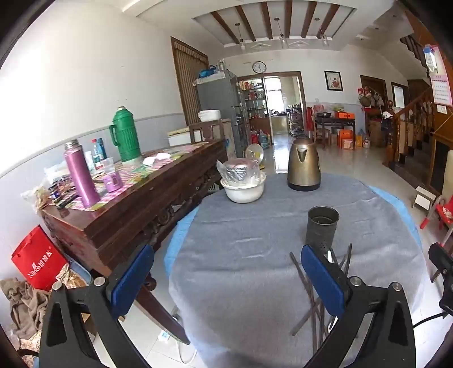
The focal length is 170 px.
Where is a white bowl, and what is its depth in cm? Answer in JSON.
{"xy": [239, 194], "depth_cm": 63.0}
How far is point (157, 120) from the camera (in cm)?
185.7
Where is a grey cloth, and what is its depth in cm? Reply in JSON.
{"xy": [238, 291], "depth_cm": 31.7}
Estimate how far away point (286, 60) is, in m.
3.341
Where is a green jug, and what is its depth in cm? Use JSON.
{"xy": [123, 132], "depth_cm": 75.1}
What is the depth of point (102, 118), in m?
1.155
